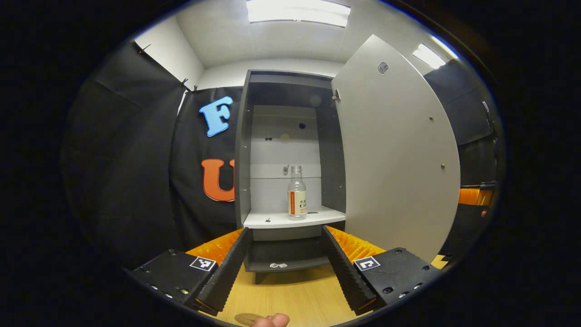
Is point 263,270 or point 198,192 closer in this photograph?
point 263,270

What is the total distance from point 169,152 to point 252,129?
65.6 centimetres

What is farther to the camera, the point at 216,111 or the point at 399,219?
the point at 216,111

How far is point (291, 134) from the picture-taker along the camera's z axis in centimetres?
72.4

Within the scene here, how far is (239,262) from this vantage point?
0.315 feet

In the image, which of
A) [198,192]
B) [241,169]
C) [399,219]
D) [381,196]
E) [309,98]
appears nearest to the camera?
[399,219]

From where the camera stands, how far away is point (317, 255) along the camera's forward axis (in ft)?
1.456

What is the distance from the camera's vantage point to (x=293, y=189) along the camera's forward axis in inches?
17.96

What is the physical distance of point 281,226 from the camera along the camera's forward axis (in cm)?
37.9

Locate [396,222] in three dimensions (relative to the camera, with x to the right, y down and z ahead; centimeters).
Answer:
(25.2, 15.2, 24.3)

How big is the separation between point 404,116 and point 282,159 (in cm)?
55.5

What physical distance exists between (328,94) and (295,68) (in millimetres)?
1522

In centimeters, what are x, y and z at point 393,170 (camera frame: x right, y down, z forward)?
(24.7, 1.5, 27.7)

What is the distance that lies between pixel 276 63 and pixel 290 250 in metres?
2.316

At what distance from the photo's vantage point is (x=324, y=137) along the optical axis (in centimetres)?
66.2

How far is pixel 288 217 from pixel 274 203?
8.85 inches

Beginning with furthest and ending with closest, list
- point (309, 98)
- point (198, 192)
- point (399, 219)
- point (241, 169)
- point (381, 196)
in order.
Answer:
point (198, 192) > point (309, 98) > point (241, 169) > point (381, 196) > point (399, 219)

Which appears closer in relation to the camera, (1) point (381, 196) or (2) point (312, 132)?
(1) point (381, 196)

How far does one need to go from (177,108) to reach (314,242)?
1.348 meters

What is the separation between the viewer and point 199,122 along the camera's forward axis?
894 millimetres

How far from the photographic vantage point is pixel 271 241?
61.3 centimetres

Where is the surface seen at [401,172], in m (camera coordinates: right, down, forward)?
(0.254, 0.019, 0.251)

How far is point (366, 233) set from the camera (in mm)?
331
